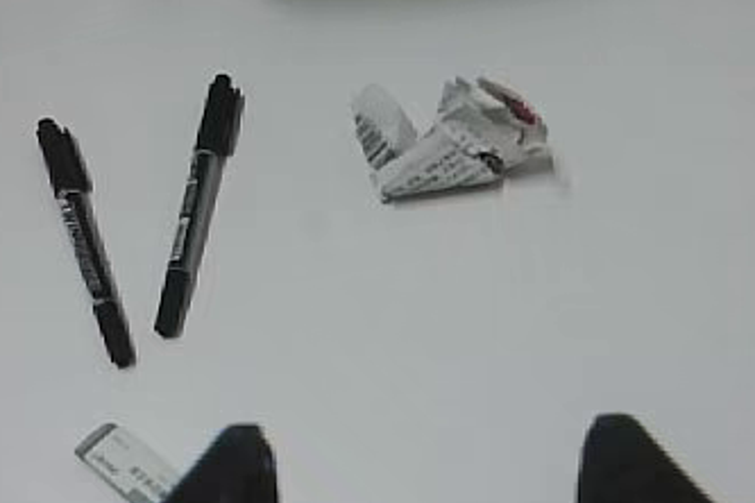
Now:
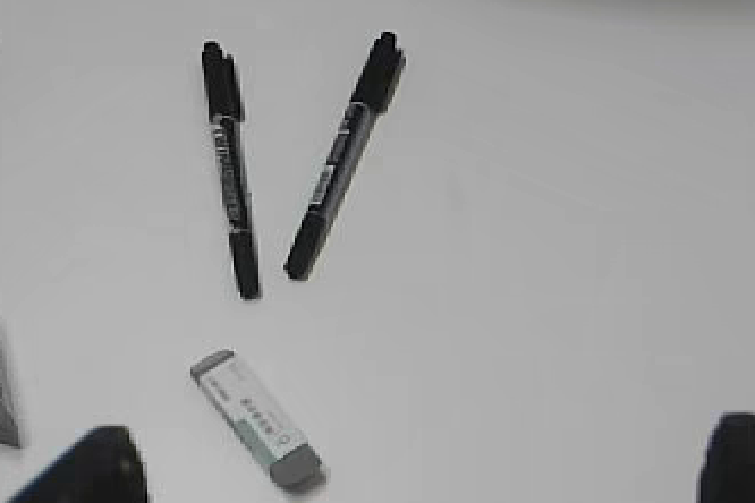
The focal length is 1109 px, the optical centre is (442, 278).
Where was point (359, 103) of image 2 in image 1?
[203, 150]
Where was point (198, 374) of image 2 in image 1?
[83, 453]
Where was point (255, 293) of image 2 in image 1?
[128, 360]
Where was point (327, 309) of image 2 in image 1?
[203, 362]
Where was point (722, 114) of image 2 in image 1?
[559, 91]
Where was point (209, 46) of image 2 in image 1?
[44, 123]
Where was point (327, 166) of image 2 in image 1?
[181, 219]
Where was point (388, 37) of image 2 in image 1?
[223, 79]
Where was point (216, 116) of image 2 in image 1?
[61, 192]
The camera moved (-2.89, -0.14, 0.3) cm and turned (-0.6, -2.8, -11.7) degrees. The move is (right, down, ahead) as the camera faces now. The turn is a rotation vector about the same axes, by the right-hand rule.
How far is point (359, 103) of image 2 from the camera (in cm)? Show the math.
Match in image 1: (203, 150)
Lens distortion: small
With the camera's turn undone = (203, 150) rotated by (0.6, 2.8, 11.7) degrees = (290, 99)
Parallax in x = 290 - 359 = -69 px
Pixels from centre = 290 - 442 = -152 px
Depth = (focal length * move right - pixels from centre * move ahead) / parallax = (1109 * (-2.89) - (-152) * 0.3) / (-69) = (-3205.01 - (-45.6)) / (-69) = -3159.41 / (-69) = 45.8 cm
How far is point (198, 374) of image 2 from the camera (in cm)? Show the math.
Match in image 1: (83, 453)
Lens distortion: small
With the camera's turn undone = (83, 453) rotated by (0.6, 2.8, 11.7) degrees = (116, 369)
Parallax in x = 116 - 198 = -82 px
Pixels from centre = 116 - 442 = -326 px
Depth = (focal length * move right - pixels from centre * move ahead) / parallax = (1109 * (-2.89) - (-326) * 0.3) / (-82) = (-3205.01 - (-97.8)) / (-82) = -3107.21 / (-82) = 37.9 cm
